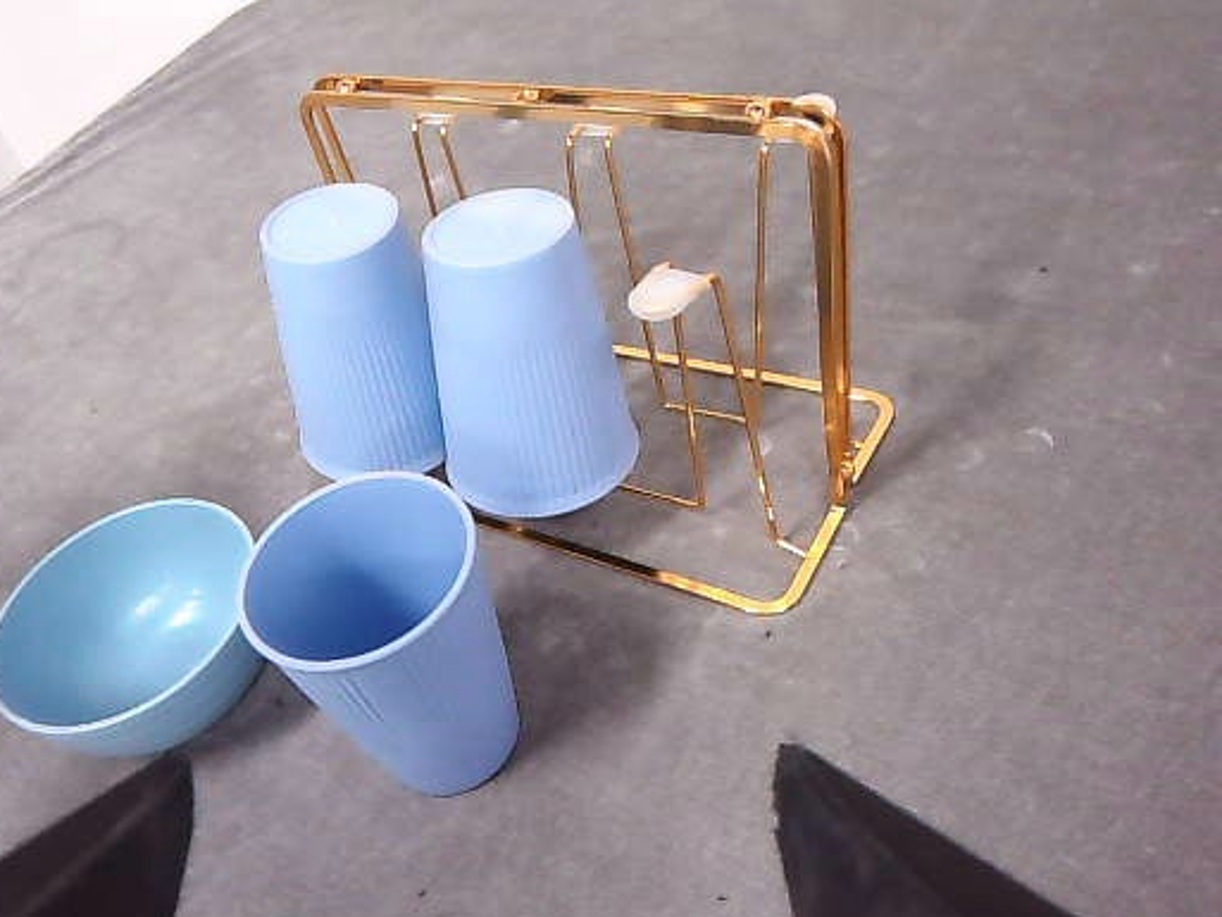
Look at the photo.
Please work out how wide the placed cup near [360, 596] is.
Around 0.073 meters.
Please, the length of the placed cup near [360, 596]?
Around 0.116 meters.
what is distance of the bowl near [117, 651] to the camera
Around 0.489 meters.
